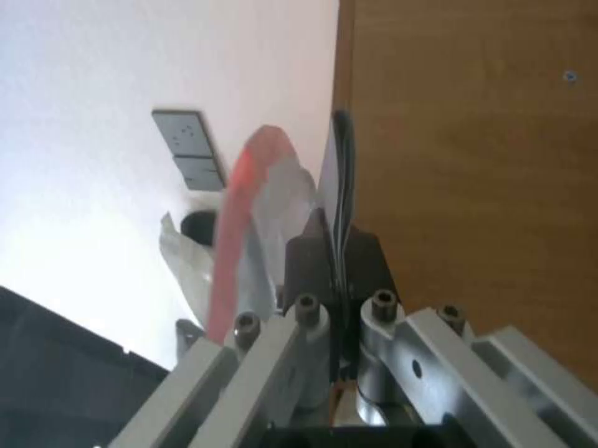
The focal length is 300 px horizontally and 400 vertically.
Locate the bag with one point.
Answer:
(249, 186)

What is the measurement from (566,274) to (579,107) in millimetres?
96

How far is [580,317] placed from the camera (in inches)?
5.82

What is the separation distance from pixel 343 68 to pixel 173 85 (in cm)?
35.7

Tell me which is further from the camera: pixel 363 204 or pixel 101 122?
pixel 101 122

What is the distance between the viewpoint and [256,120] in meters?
0.51

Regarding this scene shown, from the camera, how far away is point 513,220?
0.17 meters

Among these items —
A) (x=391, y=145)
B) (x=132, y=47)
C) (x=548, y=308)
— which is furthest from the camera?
(x=132, y=47)

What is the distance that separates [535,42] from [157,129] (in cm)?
55.0

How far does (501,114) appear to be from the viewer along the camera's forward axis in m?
0.20

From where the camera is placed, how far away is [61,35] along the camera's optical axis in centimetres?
44.4

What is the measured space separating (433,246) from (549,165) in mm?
86

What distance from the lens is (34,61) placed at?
1.586 feet

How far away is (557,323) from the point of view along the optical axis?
0.483 ft

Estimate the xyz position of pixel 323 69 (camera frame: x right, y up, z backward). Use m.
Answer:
(0.035, 0.165, -0.426)

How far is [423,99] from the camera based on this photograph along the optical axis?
0.673 feet

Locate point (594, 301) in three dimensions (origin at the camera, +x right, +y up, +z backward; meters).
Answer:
(0.148, -0.029, -0.150)

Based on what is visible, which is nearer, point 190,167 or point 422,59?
point 422,59
